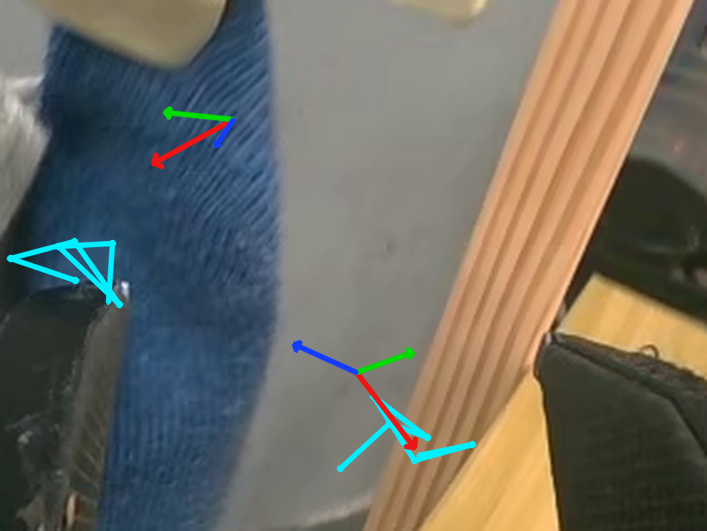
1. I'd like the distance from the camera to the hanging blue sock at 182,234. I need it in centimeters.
10.8 cm.
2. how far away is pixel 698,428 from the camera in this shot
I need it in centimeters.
8.0 cm.
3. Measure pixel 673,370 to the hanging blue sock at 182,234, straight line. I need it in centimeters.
5.2 cm.
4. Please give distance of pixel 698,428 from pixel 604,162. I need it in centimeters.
31.1 cm.
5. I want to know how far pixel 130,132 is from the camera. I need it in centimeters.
10.6 cm.
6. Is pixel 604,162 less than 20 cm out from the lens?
No.
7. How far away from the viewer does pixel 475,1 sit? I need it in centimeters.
12.4 cm.
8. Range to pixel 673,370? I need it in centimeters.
9.2 cm.
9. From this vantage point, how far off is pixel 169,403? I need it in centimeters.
11.3 cm.
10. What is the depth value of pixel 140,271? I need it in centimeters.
10.9 cm.
